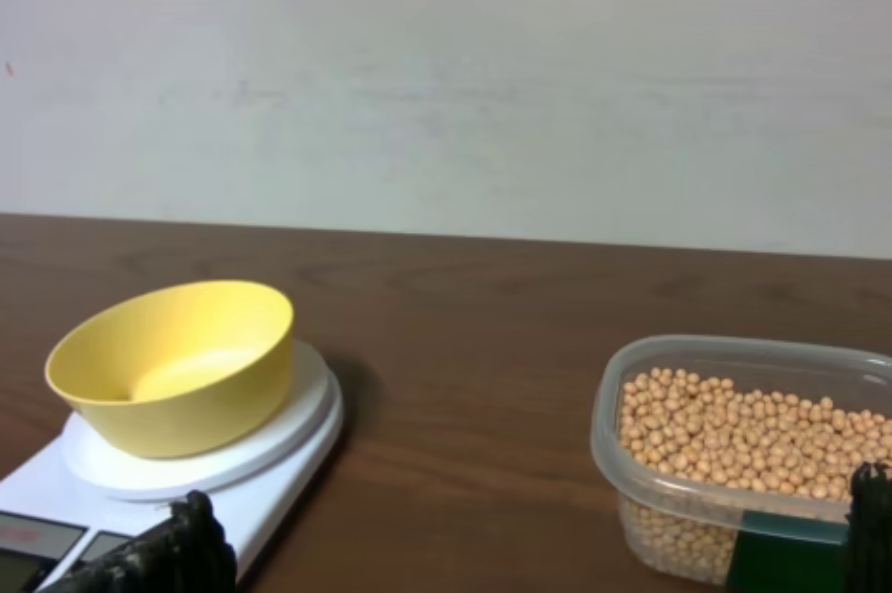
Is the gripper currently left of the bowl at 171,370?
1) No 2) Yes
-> 1) No
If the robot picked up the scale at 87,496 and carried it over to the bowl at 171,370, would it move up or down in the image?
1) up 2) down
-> 1) up
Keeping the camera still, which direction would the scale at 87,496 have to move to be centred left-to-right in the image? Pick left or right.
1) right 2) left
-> 1) right
